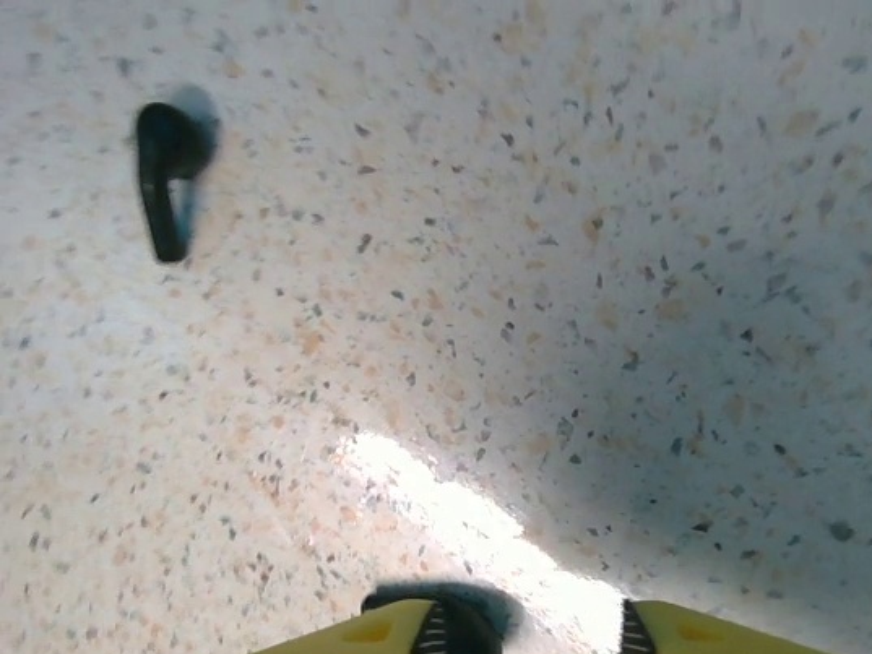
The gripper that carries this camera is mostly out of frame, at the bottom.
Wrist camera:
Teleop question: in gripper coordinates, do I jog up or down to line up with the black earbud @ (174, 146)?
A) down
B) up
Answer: B) up
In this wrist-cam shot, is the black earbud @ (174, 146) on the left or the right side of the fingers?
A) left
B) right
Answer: A) left
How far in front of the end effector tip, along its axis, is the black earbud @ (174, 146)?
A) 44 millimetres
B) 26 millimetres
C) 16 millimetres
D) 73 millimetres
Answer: D) 73 millimetres
